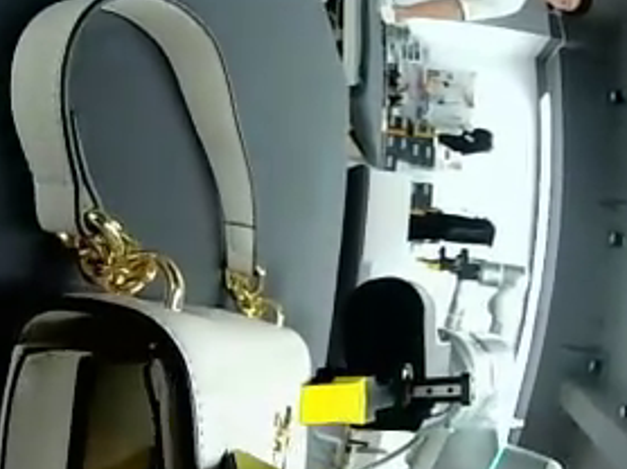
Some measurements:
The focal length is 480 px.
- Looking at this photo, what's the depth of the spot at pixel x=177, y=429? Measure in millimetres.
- 95 millimeters
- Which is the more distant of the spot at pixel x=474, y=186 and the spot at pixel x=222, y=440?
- the spot at pixel x=474, y=186
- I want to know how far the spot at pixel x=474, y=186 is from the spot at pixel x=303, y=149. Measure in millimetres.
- 4499 millimeters
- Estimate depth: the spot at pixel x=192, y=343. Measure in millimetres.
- 104 millimeters
